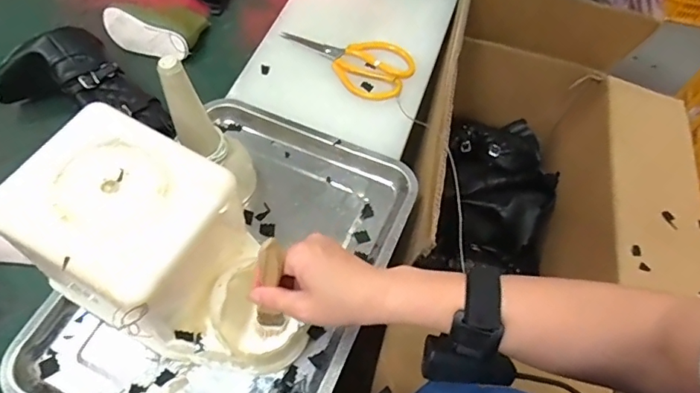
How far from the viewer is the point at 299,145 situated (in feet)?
1.995

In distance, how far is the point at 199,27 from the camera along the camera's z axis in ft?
2.485

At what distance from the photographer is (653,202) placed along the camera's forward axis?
781mm

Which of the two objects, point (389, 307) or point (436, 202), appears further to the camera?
point (436, 202)

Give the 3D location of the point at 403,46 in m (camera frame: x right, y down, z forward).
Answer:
(0.076, -0.215, 0.707)

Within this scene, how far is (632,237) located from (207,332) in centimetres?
61.8

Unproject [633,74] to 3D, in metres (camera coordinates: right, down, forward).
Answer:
(1.199, -0.519, 2.089)

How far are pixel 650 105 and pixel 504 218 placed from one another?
321 mm

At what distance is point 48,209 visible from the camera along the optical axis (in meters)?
0.361

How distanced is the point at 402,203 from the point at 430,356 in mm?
216

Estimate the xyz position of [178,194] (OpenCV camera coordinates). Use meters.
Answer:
(-0.133, -0.001, 0.381)

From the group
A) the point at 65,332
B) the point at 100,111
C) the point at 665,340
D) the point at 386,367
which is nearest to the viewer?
the point at 665,340

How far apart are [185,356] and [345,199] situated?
24.0 centimetres

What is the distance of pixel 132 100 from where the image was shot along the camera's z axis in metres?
0.658

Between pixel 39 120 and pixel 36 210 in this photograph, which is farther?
pixel 39 120

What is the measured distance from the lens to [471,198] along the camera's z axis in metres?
0.993

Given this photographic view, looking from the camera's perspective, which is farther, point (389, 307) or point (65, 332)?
point (65, 332)

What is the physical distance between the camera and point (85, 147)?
0.390 m

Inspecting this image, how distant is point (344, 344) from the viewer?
477 millimetres

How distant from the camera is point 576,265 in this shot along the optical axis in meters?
0.959

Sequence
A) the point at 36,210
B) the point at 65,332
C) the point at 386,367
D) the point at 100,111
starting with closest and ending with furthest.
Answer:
the point at 36,210 → the point at 100,111 → the point at 65,332 → the point at 386,367

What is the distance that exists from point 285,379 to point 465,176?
644 millimetres

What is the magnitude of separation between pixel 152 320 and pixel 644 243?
2.205 feet
